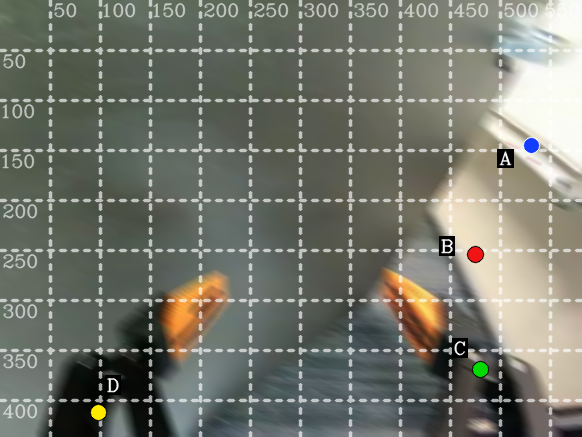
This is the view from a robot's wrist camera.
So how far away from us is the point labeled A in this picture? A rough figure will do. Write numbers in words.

Seventy-seven centimetres

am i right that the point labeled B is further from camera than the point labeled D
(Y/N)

Y

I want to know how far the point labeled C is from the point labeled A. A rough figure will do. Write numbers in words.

One hundred ten centimetres

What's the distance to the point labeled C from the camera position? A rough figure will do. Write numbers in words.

Nine centimetres

